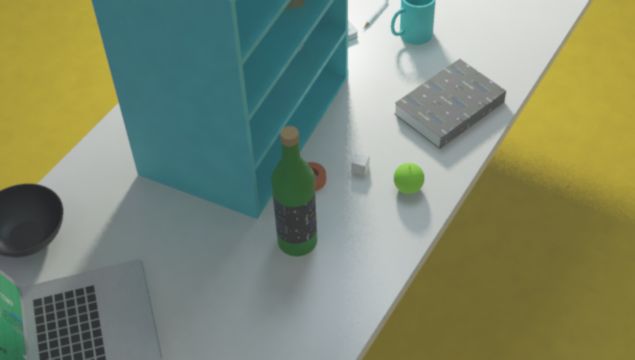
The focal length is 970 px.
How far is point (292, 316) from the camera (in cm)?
173.9
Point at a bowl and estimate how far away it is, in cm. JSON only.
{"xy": [28, 219], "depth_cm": 189.2}
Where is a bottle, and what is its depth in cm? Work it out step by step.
Pixel: (294, 198)
Edges: (272, 192), (314, 189)
Size in pixels = √((314 - 272)² + (192 - 189)²) = 42 px
Actual size ≈ 7.3 cm
Depth = focal length · actual size / size in pixels = 970 · 7.3 / 42 = 168.6 cm
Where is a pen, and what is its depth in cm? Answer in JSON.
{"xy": [375, 13], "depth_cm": 223.8}
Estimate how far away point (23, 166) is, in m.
2.91
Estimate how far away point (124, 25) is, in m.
1.62
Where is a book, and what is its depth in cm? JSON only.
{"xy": [449, 103], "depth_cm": 201.8}
